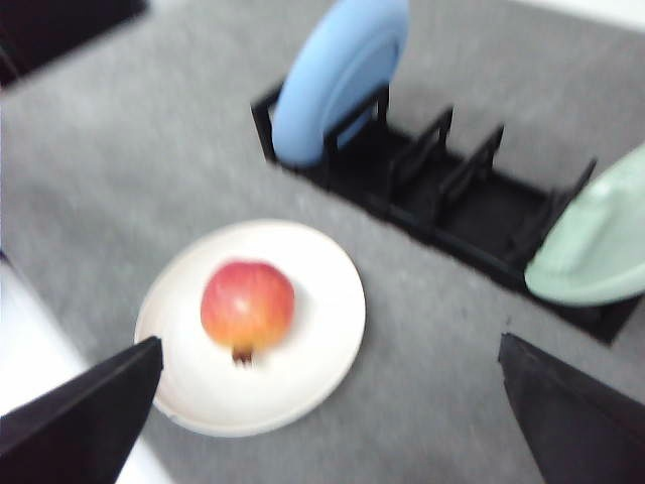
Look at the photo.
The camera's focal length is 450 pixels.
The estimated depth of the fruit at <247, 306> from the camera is 35.9 cm.
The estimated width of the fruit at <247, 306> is 7.8 cm.
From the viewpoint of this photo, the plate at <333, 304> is 41.4 cm away.
